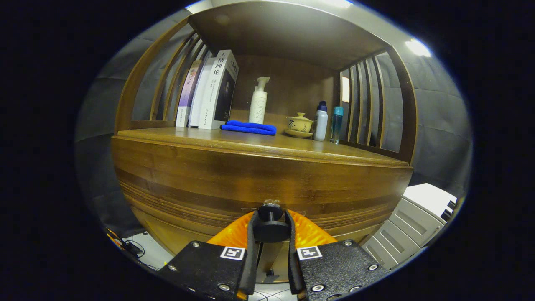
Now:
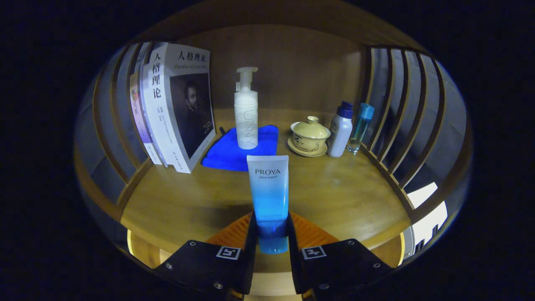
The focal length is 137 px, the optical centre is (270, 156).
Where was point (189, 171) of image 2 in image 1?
[209, 128]
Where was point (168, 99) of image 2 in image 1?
[221, 77]
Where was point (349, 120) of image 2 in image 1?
[325, 112]
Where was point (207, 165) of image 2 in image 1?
[225, 128]
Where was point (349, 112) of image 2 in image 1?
[324, 107]
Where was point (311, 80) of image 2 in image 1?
[300, 96]
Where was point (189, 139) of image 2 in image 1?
[218, 109]
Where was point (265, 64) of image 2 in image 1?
[271, 84]
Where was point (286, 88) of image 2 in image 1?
[283, 101]
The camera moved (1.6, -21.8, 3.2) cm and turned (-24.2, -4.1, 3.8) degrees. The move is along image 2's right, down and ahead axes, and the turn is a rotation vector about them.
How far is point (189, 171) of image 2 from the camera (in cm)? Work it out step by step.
Same point in image 1: (209, 128)
Lens distortion: too large to triangulate
Depth by eye ≈ 21.9 cm
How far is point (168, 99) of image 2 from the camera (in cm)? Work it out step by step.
Same point in image 1: (221, 77)
Lens distortion: too large to triangulate
Depth by eye ≈ 13.2 cm
